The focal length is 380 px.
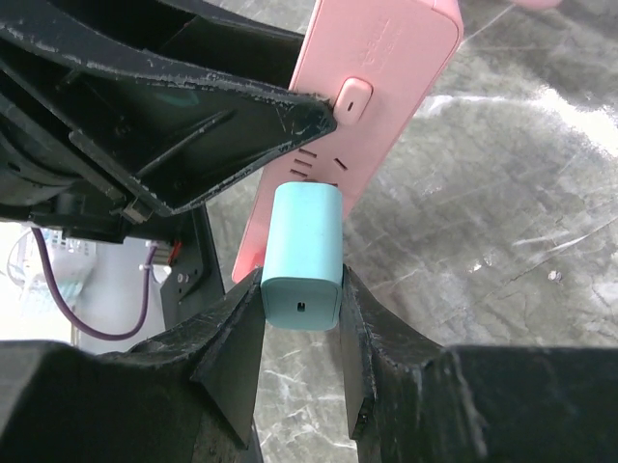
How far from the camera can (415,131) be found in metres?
0.24

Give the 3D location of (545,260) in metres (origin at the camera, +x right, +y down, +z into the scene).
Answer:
(0.108, 0.015, 0.178)

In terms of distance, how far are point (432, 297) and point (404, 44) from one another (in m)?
0.14

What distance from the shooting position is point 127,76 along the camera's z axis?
123 millimetres

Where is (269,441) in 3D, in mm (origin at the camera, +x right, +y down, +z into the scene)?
(-9, 40, 72)

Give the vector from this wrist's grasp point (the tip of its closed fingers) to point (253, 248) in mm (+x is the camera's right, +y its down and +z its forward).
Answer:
(-28, -8, 54)

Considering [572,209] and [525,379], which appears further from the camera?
[572,209]

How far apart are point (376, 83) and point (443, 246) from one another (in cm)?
12.1

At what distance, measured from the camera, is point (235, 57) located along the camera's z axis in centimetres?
15.5

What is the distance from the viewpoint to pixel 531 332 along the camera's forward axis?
17.7 cm

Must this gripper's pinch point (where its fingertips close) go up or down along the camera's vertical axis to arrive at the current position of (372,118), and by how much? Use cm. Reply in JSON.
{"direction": "up", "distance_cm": 5.8}

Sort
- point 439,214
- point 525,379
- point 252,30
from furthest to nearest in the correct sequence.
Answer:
point 439,214, point 252,30, point 525,379

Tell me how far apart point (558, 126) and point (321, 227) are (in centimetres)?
13.6

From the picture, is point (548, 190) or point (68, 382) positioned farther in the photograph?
point (548, 190)

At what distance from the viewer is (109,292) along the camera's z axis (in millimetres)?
656

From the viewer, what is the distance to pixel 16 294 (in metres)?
0.69

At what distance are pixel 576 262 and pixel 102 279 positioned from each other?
74.0 cm

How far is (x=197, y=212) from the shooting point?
44.1 cm

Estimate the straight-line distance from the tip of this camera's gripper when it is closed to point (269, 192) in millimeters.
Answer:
45

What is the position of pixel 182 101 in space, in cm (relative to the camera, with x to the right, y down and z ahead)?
(-4.8, -4.6, 13.6)

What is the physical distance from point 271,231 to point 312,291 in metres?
0.03

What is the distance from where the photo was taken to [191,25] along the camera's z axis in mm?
149

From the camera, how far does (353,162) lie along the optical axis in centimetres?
15.2

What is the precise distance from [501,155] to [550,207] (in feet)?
0.13

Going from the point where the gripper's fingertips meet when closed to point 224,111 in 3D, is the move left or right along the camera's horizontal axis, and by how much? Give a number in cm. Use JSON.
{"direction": "left", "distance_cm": 2.8}

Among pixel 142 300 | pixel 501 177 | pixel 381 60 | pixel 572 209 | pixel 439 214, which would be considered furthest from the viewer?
pixel 142 300

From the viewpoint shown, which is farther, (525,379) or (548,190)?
(548,190)
